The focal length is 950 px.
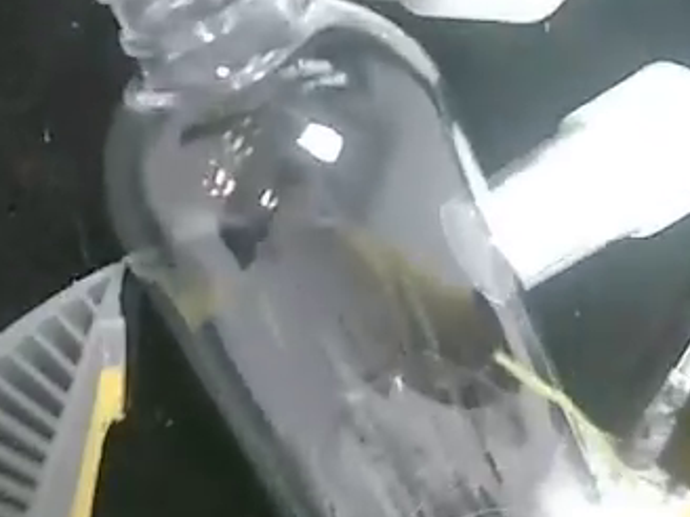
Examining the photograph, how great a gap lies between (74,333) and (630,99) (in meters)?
0.095

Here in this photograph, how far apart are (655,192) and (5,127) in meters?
0.099

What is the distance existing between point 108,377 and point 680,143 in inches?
3.76

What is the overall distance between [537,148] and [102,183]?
0.071 metres

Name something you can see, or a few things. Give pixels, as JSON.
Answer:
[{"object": "clear uncapped plastic bottle", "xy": [301, 259]}]

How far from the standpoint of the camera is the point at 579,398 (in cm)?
19.1

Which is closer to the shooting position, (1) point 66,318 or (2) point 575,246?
(1) point 66,318

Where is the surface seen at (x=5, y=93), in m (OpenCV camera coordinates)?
(-0.045, -0.022, 0.122)

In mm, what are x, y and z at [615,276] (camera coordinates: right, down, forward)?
(51, 3, 189)

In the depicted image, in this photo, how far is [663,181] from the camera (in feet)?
0.507

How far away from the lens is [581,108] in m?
0.159

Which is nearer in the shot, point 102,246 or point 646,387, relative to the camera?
point 102,246

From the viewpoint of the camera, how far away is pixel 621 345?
194 mm

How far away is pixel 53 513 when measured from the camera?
9.1 centimetres

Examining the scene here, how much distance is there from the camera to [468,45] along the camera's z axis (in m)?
0.158

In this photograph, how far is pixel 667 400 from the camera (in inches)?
7.93

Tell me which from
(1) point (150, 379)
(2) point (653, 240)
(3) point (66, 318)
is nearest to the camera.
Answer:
(3) point (66, 318)

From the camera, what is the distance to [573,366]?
0.188 metres
